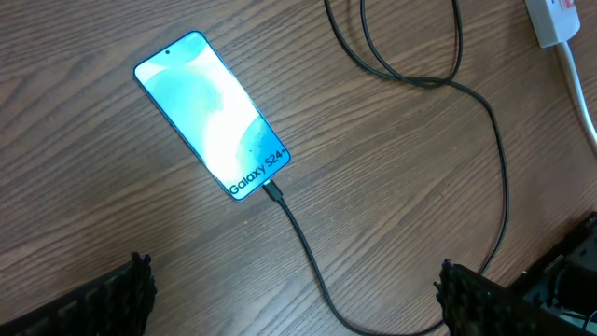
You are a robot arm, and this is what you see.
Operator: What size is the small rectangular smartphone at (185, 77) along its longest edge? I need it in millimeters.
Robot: approx. 156 millimetres
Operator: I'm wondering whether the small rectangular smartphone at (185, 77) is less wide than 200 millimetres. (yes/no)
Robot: yes
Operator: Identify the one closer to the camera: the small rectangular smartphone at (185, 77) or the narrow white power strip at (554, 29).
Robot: the small rectangular smartphone
